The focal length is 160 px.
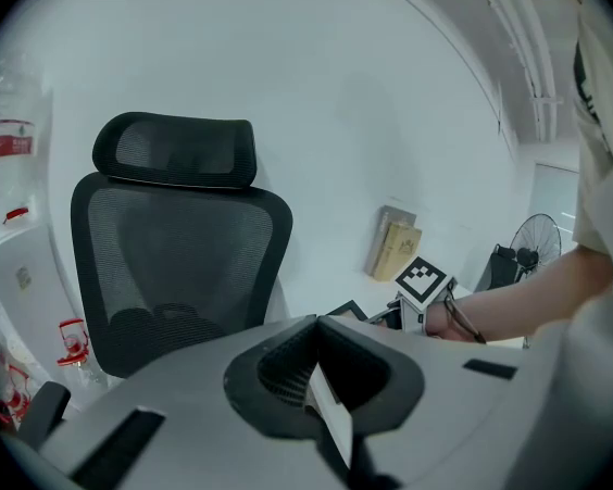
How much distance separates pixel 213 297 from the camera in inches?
12.92

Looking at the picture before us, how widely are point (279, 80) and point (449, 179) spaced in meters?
0.901

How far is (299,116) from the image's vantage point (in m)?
0.377

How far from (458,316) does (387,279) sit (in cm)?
45.9

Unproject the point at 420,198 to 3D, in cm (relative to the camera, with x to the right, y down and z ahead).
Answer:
(51.1, -20.5, 62.5)

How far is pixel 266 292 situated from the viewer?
0.371 meters

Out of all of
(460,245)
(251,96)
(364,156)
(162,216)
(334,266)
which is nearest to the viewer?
(162,216)

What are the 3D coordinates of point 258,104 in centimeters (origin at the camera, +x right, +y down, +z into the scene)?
(-13.2, -36.3, 33.5)

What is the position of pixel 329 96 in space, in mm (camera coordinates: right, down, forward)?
(64, -436, 369)

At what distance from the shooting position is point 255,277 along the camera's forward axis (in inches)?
14.12

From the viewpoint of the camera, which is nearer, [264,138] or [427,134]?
[264,138]

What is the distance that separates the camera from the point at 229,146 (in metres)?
0.284

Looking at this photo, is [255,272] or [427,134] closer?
[255,272]

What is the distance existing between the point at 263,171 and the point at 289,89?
0.244 m

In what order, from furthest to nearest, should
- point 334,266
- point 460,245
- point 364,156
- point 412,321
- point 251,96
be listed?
point 460,245 → point 334,266 → point 364,156 → point 251,96 → point 412,321

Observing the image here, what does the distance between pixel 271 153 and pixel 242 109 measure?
142 mm

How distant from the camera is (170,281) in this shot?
29.2cm

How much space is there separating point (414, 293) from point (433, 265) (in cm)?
4.9

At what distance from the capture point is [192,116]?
0.982 ft

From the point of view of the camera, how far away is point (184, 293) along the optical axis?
0.999ft

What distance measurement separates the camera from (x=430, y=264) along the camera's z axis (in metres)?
0.195

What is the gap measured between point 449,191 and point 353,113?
69.7cm
